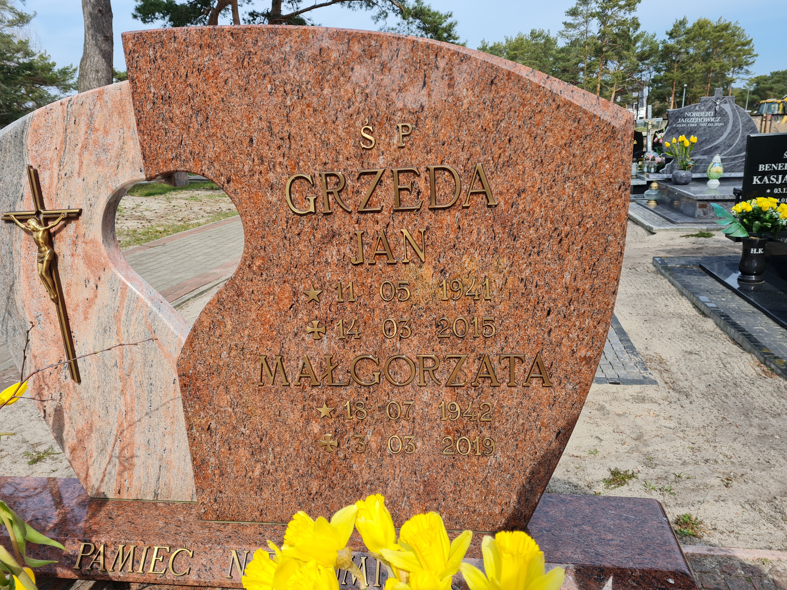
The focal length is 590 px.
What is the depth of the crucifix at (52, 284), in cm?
99.0
